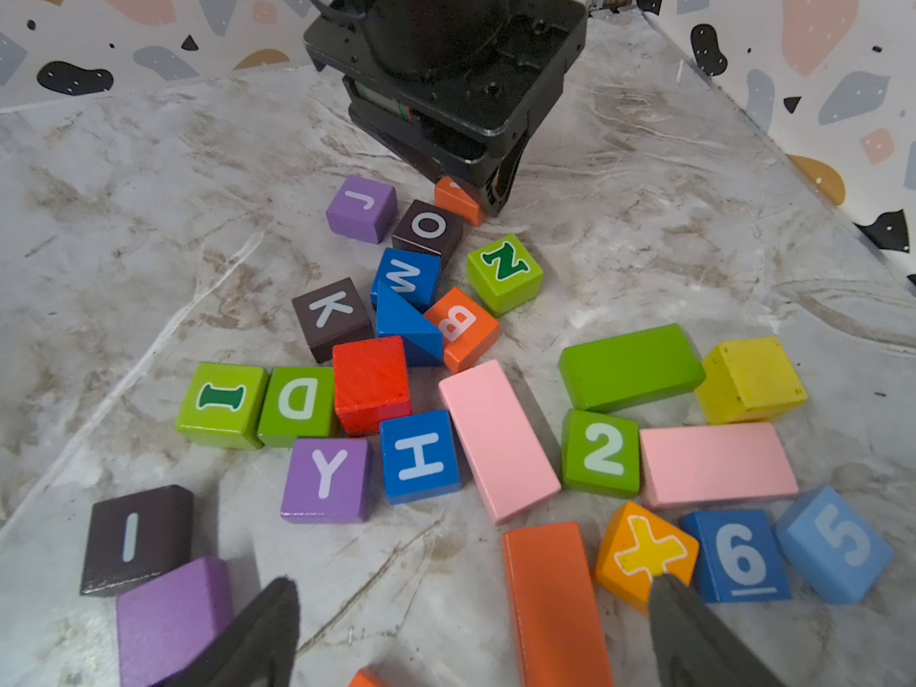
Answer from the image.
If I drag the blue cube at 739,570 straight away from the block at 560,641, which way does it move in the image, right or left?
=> right
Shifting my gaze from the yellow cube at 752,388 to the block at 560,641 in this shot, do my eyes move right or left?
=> left
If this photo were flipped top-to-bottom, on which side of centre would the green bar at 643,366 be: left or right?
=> right
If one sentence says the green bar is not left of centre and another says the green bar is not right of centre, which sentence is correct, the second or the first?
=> the first
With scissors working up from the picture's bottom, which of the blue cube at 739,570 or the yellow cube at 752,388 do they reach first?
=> the blue cube
